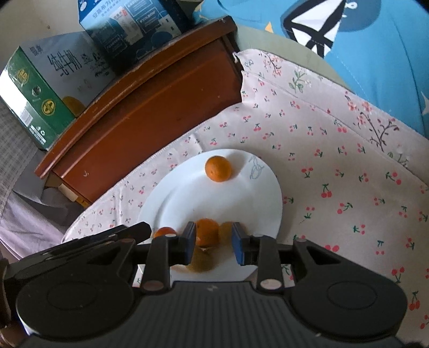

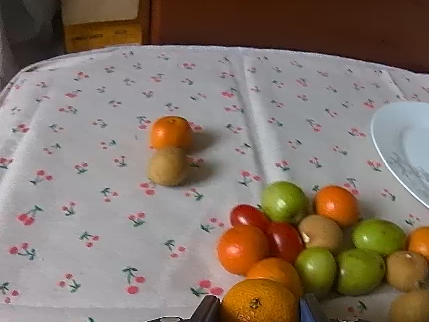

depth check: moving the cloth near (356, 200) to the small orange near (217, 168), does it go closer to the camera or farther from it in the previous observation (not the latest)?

Farther

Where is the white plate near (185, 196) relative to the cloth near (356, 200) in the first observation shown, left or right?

Left

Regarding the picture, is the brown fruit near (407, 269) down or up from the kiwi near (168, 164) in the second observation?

Down

